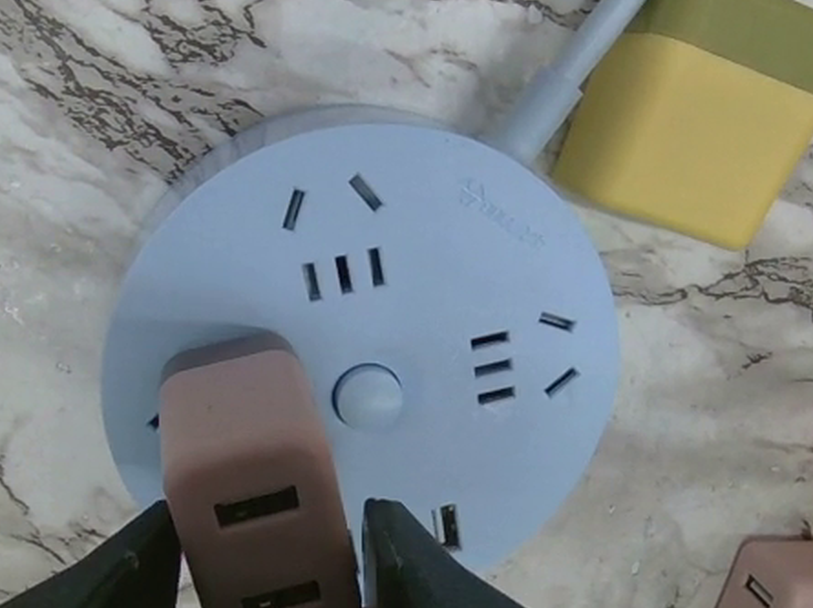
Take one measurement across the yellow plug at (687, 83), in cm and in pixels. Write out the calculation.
Physical span ≈ 4.4 cm
Endpoints: (616, 42), (805, 151)
Span in the image = √((805 - 616)² + (151 - 42)²) = 218 px
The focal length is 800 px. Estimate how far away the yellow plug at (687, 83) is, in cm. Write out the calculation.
Distance from the camera = focal length × physical span / span in the image = 800 × 4.4 / 218 = 16.1 cm
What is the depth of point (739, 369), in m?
0.205
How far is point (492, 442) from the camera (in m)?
0.172
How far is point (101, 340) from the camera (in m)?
0.182
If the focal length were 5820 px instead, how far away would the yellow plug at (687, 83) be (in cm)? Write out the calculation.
Distance from the camera = focal length × physical span / span in the image = 5820 × 4.4 / 218 = 117.5 cm
